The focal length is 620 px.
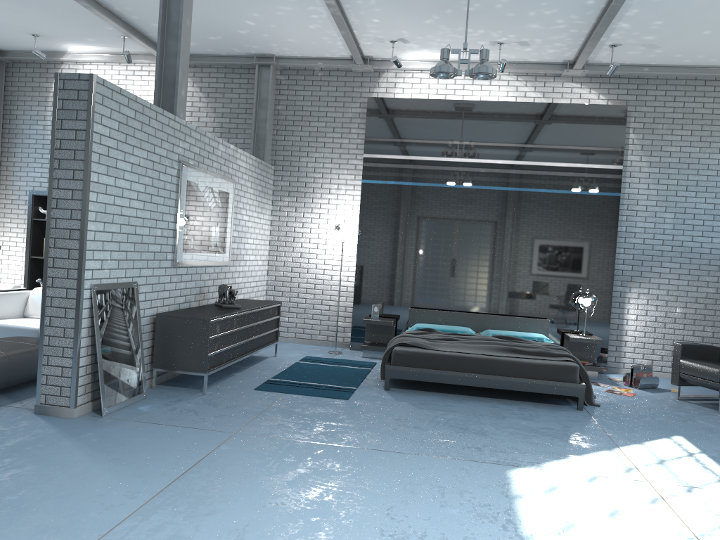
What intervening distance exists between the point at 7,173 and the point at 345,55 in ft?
18.2

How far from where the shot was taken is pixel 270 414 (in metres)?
5.03

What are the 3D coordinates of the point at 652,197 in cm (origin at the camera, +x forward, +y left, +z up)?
(815, -383, 94)

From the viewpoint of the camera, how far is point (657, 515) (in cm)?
349

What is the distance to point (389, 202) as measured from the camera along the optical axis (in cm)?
853

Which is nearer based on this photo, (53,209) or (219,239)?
(53,209)

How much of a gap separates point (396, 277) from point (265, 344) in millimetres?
2179

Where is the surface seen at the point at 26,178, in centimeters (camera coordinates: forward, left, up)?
(953, 510, 140)

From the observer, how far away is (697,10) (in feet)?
20.4

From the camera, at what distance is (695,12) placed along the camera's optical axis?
627 centimetres

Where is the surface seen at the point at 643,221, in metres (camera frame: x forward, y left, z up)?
(8.18, -3.71, 0.63)

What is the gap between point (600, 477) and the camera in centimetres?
407

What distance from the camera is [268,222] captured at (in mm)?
8833

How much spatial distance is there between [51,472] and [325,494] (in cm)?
154

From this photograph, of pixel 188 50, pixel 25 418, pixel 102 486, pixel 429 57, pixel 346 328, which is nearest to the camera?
pixel 102 486

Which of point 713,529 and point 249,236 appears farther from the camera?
point 249,236

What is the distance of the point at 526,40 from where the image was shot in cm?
738

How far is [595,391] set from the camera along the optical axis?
6952 millimetres

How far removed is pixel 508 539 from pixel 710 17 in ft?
19.2

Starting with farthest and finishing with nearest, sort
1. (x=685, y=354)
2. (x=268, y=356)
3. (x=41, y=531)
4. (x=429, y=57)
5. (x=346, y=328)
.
(x=346, y=328)
(x=429, y=57)
(x=268, y=356)
(x=685, y=354)
(x=41, y=531)

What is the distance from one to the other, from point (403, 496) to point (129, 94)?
3.69 metres

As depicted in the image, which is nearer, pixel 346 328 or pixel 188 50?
pixel 188 50

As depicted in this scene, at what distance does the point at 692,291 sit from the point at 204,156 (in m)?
6.33
